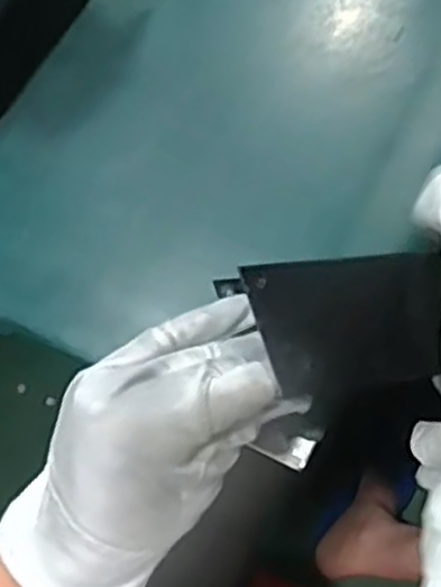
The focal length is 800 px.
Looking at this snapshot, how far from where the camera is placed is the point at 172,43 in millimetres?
492

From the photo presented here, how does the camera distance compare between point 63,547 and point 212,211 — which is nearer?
point 63,547

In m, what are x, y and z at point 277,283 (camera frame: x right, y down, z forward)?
(0.024, -0.004, 0.333)

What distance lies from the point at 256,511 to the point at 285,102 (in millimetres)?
354

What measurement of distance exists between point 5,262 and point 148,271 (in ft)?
0.273

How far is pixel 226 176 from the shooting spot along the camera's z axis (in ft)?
1.590

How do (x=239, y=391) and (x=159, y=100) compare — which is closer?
(x=239, y=391)

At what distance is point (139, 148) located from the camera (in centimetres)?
48.7

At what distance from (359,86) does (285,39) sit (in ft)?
0.177

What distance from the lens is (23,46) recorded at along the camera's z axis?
48.1 cm

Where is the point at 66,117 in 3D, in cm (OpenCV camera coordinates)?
(-9.1, -10.5, 49.3)

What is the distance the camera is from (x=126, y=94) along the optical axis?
0.490 metres

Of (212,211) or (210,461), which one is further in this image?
(212,211)

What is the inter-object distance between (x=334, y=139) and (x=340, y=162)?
14 millimetres

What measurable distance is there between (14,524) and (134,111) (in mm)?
247

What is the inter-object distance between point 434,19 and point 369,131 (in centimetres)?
8.5

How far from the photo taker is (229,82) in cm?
48.6

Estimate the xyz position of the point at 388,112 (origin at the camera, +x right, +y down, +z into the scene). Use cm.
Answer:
(10.1, -10.9, 47.5)

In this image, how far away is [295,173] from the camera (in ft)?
1.569

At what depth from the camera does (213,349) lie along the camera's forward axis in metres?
0.367

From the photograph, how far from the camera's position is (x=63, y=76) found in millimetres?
497
